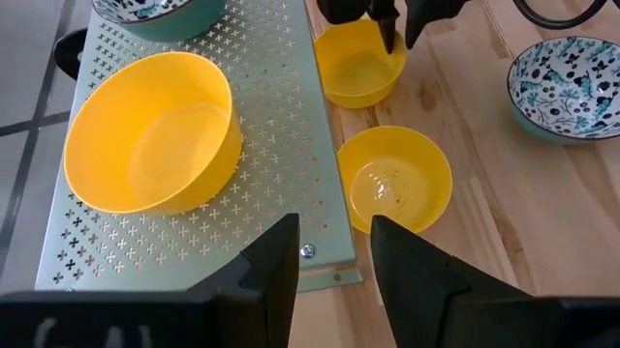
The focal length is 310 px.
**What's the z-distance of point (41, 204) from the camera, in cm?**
Approximately 159.6cm

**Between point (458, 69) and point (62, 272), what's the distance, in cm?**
Approximately 46.4cm

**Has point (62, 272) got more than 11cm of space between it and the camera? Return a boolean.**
True

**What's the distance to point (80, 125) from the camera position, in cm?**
Approximately 21.3cm

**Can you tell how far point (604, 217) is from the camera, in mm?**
Approximately 311mm

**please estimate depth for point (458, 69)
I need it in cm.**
Approximately 40.6cm

